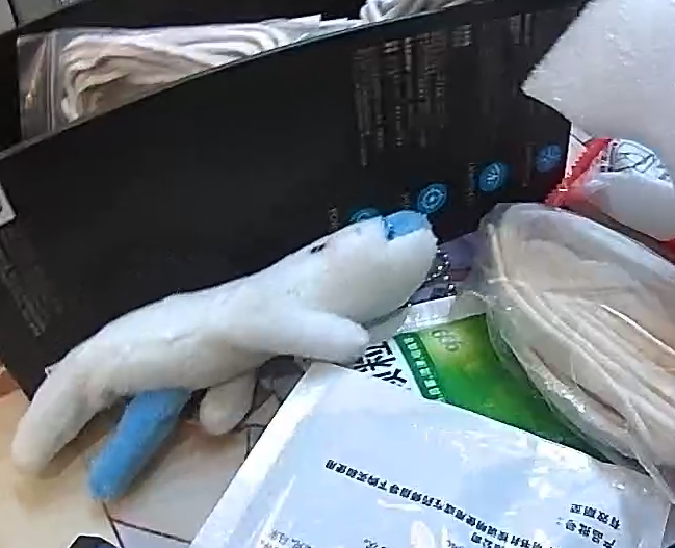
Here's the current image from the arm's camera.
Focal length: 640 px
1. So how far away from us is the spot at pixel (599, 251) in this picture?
144 millimeters
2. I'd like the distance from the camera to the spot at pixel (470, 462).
120 millimeters
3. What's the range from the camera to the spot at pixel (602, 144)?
193 millimeters
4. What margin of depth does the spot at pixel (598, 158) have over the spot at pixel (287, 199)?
33 millimeters
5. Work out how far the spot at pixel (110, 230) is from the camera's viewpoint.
138 millimeters
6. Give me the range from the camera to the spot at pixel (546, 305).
131 millimeters
